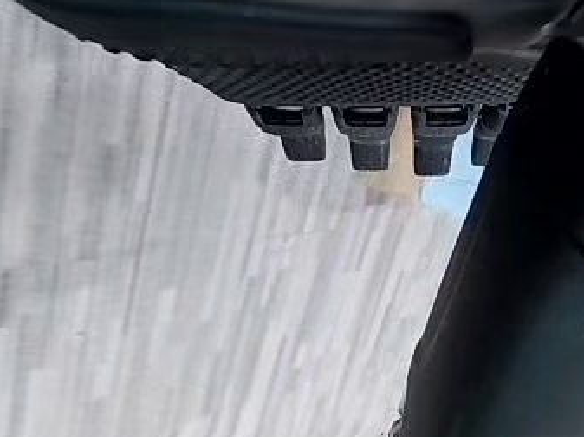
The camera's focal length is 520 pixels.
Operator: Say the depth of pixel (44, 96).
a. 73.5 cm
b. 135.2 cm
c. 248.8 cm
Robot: a
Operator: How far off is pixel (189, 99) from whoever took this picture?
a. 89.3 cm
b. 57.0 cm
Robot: a
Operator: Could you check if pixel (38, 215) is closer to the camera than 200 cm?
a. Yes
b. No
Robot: a
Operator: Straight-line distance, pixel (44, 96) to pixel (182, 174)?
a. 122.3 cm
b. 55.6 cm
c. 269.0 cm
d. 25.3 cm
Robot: d
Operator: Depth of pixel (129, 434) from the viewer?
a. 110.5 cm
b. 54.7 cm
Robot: a
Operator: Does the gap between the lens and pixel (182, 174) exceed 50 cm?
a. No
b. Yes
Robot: b
